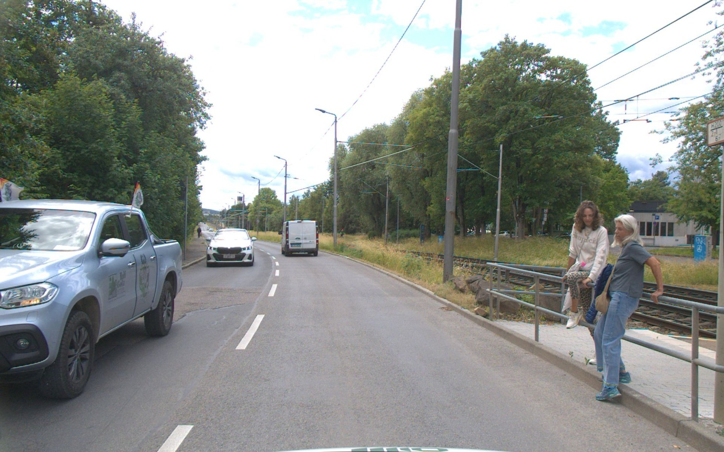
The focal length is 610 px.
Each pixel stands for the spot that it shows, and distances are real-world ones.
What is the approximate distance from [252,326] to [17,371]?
424 centimetres

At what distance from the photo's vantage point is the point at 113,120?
73.7 ft

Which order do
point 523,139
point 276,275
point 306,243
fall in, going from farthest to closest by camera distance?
1. point 523,139
2. point 306,243
3. point 276,275

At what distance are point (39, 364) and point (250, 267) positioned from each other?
19471mm

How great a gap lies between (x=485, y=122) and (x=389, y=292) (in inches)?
1340

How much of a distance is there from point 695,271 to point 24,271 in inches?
944

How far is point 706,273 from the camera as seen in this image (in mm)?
22989

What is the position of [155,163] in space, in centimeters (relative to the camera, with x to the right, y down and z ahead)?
(-797, -212, 2286)

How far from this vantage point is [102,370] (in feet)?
19.5

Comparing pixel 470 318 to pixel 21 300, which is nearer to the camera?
pixel 21 300

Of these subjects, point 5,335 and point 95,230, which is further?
point 95,230

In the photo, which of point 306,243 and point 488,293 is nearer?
point 488,293

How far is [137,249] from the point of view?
266 inches

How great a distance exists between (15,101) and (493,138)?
131 feet

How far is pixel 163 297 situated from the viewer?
8.39 meters

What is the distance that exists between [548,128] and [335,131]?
16950 millimetres

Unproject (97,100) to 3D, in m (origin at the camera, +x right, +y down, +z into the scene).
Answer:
(-9.38, -4.03, 21.08)

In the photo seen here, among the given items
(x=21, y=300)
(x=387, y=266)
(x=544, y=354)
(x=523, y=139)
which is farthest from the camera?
(x=523, y=139)

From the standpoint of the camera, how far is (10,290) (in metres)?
5.27

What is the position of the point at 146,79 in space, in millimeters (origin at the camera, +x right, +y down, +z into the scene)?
(-9072, -5574, 24900)

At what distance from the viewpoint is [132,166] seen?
74.0 ft

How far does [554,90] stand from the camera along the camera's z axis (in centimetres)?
4380

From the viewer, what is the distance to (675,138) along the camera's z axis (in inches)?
1105
